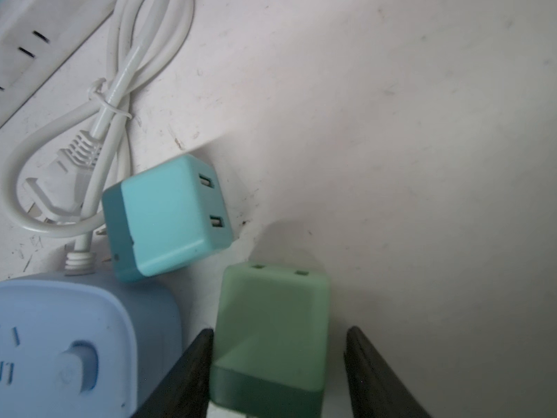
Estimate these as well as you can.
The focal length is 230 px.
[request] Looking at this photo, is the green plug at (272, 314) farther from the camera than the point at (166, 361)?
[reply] No
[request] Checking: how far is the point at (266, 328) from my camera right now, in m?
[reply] 0.079 m
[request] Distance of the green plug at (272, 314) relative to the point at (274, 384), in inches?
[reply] 0.8 in
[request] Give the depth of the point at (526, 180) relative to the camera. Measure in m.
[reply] 0.087 m
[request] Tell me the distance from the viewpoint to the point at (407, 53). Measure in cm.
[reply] 10.1 cm
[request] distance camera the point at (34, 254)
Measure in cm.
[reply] 14.8 cm
